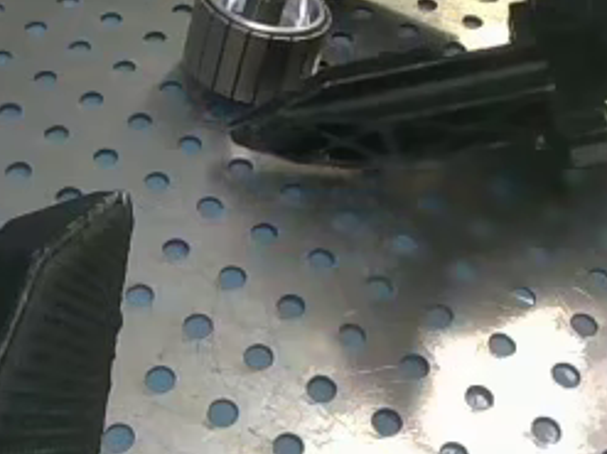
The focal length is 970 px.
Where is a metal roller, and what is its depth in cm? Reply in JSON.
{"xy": [259, 30], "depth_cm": 23.4}
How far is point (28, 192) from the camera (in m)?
0.226
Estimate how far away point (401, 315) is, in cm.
21.1
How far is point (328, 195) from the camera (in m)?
0.233
